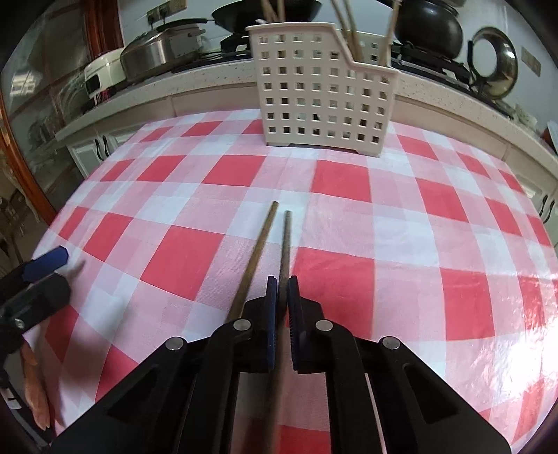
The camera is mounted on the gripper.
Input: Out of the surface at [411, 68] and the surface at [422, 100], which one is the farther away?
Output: Farther: the surface at [411, 68]
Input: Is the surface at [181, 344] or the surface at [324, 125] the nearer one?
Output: The surface at [181, 344] sits closer.
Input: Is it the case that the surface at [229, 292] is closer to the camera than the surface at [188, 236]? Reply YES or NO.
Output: YES
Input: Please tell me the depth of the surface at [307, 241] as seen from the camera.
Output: It's roughly 6.1 in from the lens.
